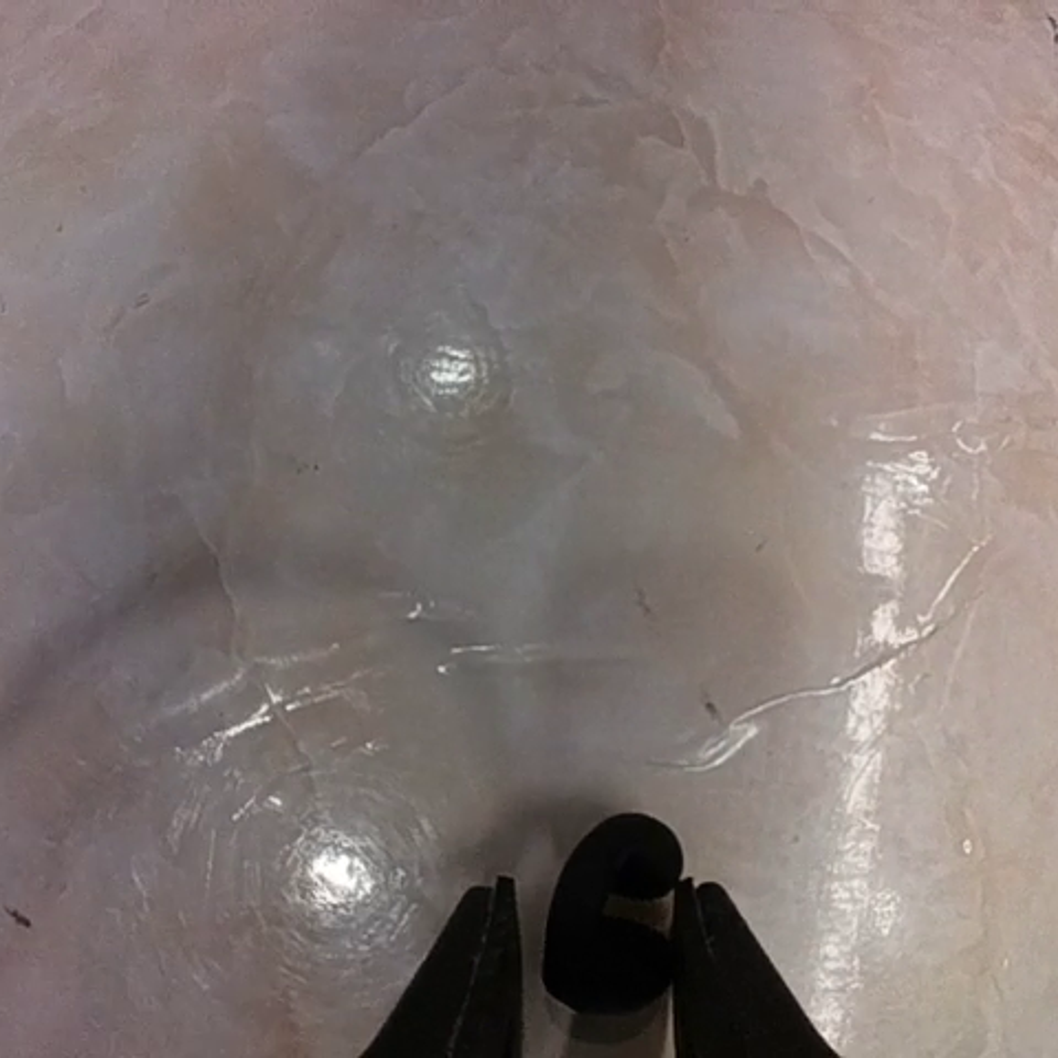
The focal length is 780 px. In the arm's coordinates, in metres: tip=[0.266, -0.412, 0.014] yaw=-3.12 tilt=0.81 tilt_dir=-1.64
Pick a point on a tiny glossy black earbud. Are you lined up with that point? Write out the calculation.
Tiny glossy black earbud: at (609, 964)
Going straight down, the gripper lands at: (591, 911)
Offset right in the image ≈ 0.002 m
Offset up in the image ≈ -0.008 m
Image right, in the arm's axes = (cos(yaw), sin(yaw)) = (cos(-3.12), sin(-3.12)) = (-1.000, -0.022)
Image up, in the arm's axes = (-sin(yaw), cos(yaw)) = (0.022, -1.000)
Move = offset right * image right + offset up * image up = 0.002 * (-1.000, -0.022) + (-0.008) * (0.022, -1.000) = (-0.002, 0.008) m
New position = tip + move = (0.266, -0.412) + (-0.002, 0.008) = (0.264, -0.404) m
Distance to move = sqrt((-0.002)^2 + 0.008^2) = 0.008 m
Lined up (within 0.02 m)? 0.008 < 0.02, so yes
